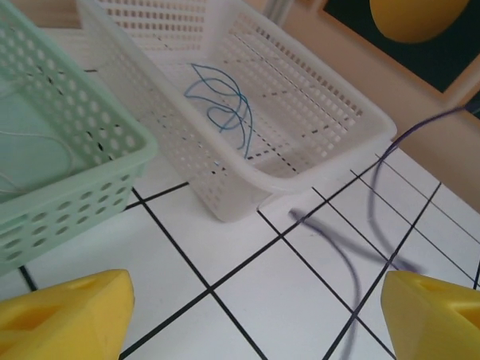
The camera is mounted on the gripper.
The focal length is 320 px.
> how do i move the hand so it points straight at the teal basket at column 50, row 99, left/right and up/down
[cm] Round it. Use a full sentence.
Aiming the tool tip at the teal basket at column 50, row 99 without moving forward requires 18 cm left and 1 cm up.
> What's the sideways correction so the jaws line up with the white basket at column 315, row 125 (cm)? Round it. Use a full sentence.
In the left-right direction, the white basket at column 315, row 125 is displaced from the claw by 8 cm right.
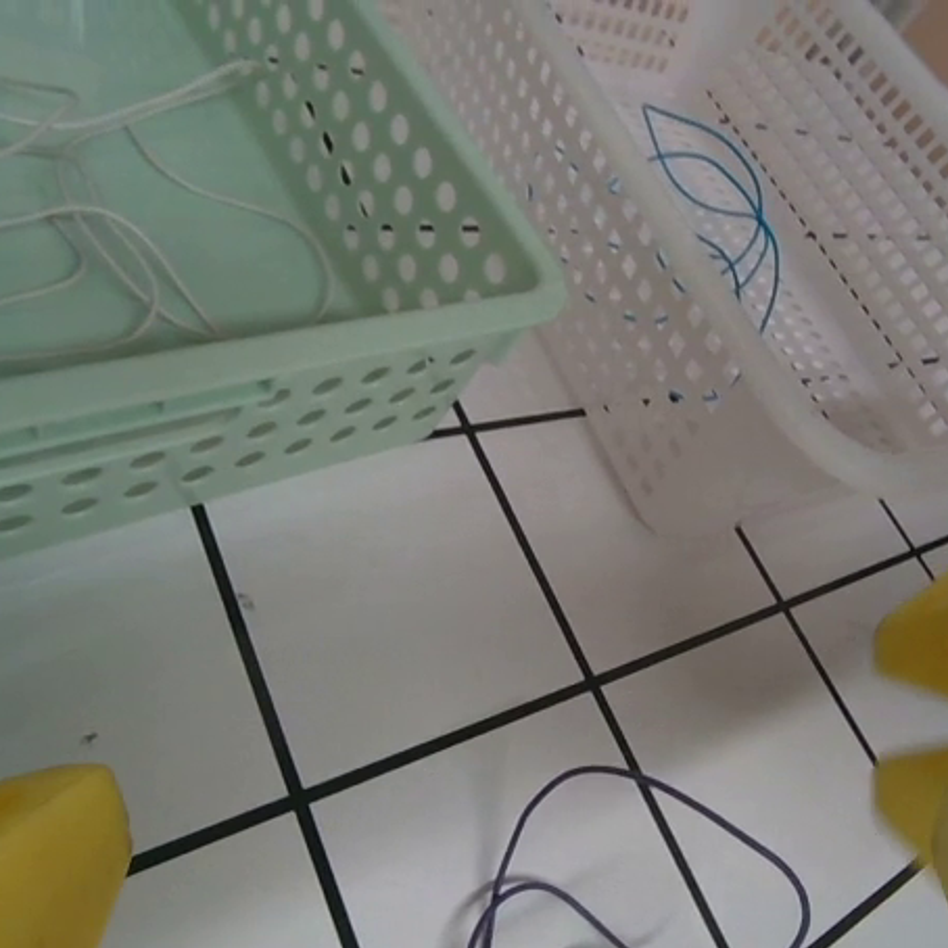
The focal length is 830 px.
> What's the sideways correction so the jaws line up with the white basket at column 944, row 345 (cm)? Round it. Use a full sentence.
In the left-right direction, the white basket is displaced from the claw by 21 cm right.
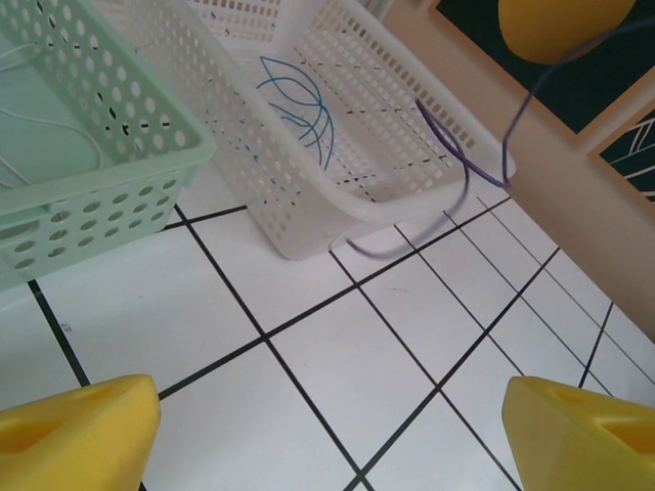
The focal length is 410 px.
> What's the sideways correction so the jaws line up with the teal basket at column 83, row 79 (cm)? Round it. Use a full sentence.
In the left-right direction, the teal basket at column 83, row 79 is displaced from the claw by 17 cm left.
